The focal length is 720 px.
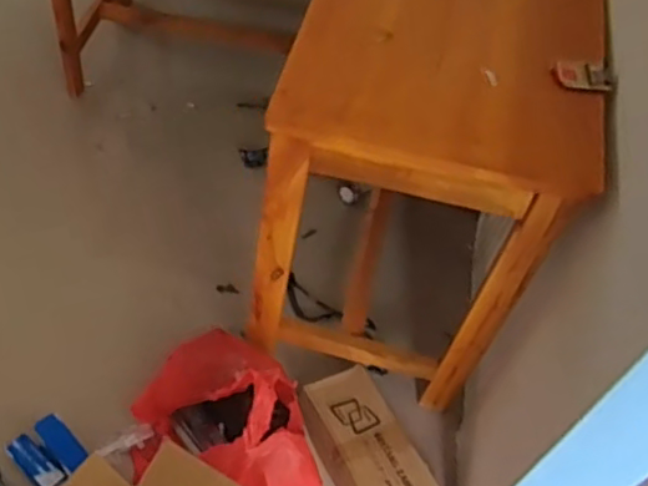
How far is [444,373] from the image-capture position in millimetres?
1596

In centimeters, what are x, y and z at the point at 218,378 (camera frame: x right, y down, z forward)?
(-21.9, 28.1, 147.4)

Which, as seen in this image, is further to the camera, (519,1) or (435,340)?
(435,340)

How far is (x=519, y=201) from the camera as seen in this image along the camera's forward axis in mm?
1184

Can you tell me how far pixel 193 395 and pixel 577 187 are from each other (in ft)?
2.649

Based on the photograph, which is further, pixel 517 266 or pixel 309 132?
pixel 517 266

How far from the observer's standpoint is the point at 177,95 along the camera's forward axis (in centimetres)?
228.7

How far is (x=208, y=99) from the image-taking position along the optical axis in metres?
2.275

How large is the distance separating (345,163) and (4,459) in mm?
960

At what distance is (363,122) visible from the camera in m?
1.177

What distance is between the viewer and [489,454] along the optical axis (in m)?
1.443

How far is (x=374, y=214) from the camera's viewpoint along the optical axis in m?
1.818

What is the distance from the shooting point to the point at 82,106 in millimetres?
2311

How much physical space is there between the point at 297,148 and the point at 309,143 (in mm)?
22

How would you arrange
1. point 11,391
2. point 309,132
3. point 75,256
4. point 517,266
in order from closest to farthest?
point 309,132 → point 517,266 → point 11,391 → point 75,256

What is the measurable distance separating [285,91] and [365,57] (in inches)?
6.24

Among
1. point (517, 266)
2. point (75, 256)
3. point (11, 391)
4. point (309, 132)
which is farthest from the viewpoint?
point (75, 256)

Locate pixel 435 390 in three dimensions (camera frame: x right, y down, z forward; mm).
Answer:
(240, 328, 1629)

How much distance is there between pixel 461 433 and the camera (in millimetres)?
1642

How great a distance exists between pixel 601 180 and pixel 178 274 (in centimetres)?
96.6

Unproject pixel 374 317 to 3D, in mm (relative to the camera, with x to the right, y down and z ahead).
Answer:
(117, 183, 1792)

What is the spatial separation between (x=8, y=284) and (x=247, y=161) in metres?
0.774

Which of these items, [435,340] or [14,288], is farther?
[435,340]
